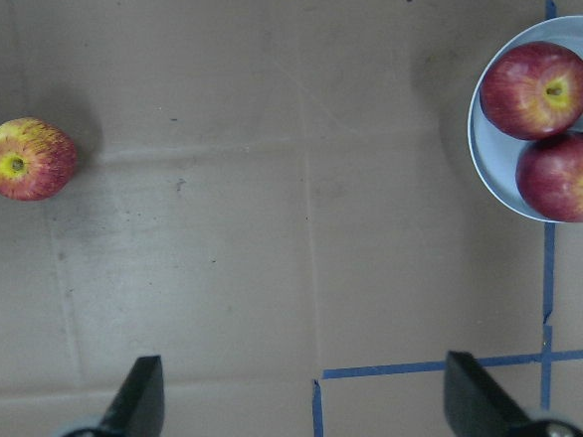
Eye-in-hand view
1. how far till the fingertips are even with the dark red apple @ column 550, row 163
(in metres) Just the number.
0.228
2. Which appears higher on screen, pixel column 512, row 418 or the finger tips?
The finger tips.
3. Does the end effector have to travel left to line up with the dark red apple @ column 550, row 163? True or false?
False.
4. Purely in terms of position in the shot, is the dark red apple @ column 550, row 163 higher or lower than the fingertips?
Higher.
